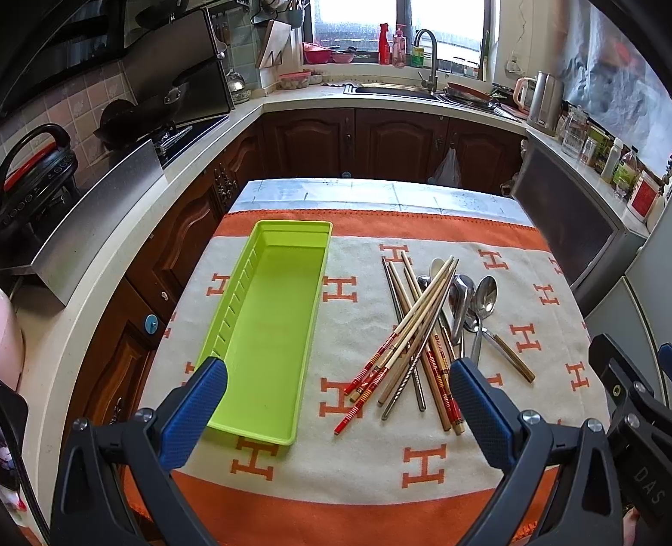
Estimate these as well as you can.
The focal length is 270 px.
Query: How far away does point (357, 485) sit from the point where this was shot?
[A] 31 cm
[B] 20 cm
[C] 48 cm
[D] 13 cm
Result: B
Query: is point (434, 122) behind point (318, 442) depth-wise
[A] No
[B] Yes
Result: B
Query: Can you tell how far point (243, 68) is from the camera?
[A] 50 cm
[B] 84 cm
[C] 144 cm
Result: B
